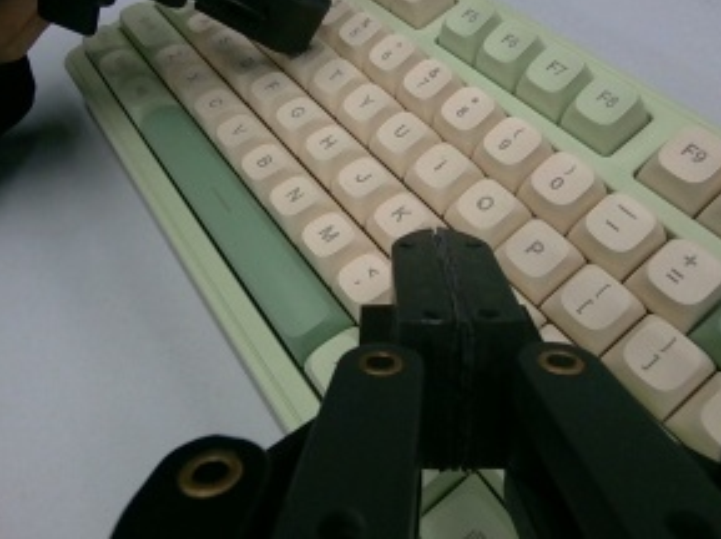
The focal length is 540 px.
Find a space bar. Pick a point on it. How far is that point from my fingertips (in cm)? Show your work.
Where the fingertips would meet: at (431, 270), depth ~ 11.2 cm
Space bar: at (295, 300), depth ~ 14.7 cm
Forward = object depth - fingertip depth = 14.7 - 11.2 = 3.5 cm
Right of the fingertips ~ -3.4 cm
Down from the fingertips ~ 1.0 cm
Total distance = sqrt(forward**2 + right**2 + down**2) = sqrt(3.5**2 + (-3.4)**2 + 1.0**2) = 5.0 cm
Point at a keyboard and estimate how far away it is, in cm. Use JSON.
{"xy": [707, 253], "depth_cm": 12.6}
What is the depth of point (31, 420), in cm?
17.1
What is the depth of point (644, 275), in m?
0.128
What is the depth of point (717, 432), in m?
0.109
